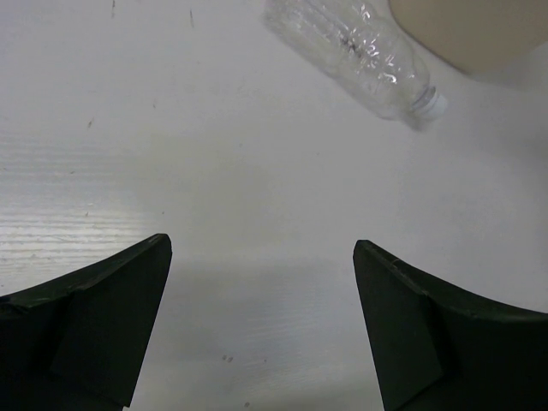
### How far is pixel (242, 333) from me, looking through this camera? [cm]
about 27.1 centimeters

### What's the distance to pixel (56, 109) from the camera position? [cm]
about 24.6 centimeters

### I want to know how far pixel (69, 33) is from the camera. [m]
about 0.258 meters

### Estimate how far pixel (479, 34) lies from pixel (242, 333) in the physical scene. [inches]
about 15.9 inches

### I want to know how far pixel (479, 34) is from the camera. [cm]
about 37.3 centimeters

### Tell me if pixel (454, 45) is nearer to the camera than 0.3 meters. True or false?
false

